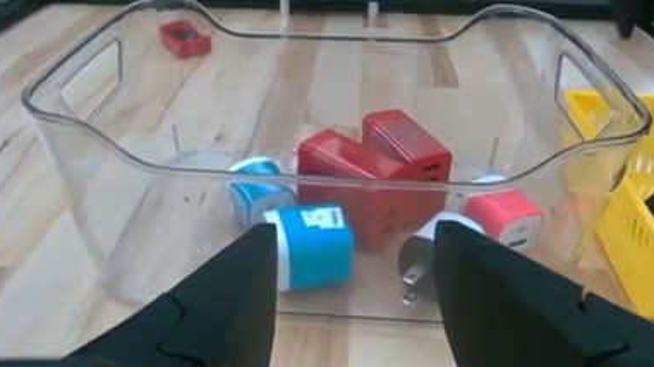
Do you think the spot at pixel (12, 26) or the spot at pixel (385, 294) is closer to the camera?
The spot at pixel (385, 294)
Do you think the spot at pixel (411, 295) or the spot at pixel (4, 150) is closer to the camera?
The spot at pixel (411, 295)
please estimate depth for the spot at pixel (157, 225)
(in cm)
About 24.2 centimeters
Estimate the distance that separates the spot at pixel (411, 295) and the spot at pixel (12, 26). (in cm)
About 60.2 centimeters
what is distance between the spot at pixel (40, 90) and the spot at pixel (4, 150)
(in cm)
About 19.9 centimeters
How far apart are the spot at pixel (157, 225) and the spot at pixel (644, 234) in real space, point to point (cm)?
About 21.3 centimeters
Let me know the depth of the spot at pixel (644, 234). (in cm)
About 24.8 centimeters
Please tell me the depth of the spot at pixel (40, 90) as seen from the camera. (in cm)
About 23.8 centimeters
